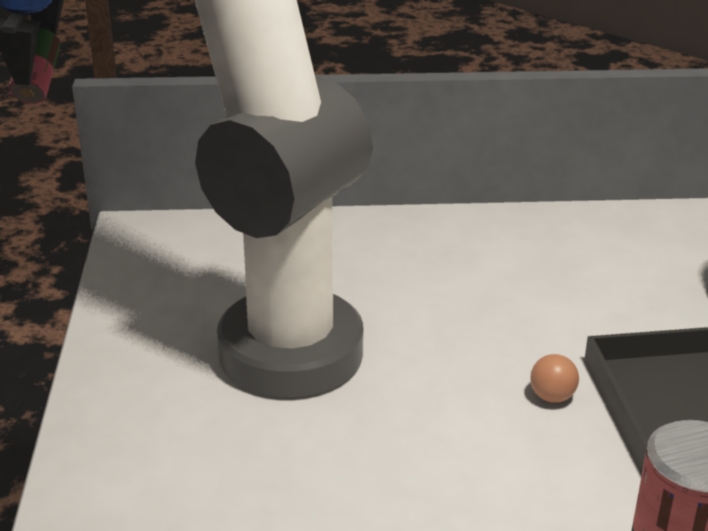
Estimate the distance between the camera and the battery at [39, 69].
Answer:
Estimated at 100.8 cm.
Distance of the point at [220, 249] from the lens?
Answer:
The point at [220, 249] sits about 115.0 cm away.
Which sits further from the lens, the point at [125, 313] or the point at [284, 90]?
Answer:
The farther one is the point at [125, 313].
Which is further into the scene, the point at [512, 404] or the point at [543, 31]?
Answer:
The point at [543, 31] is deeper.
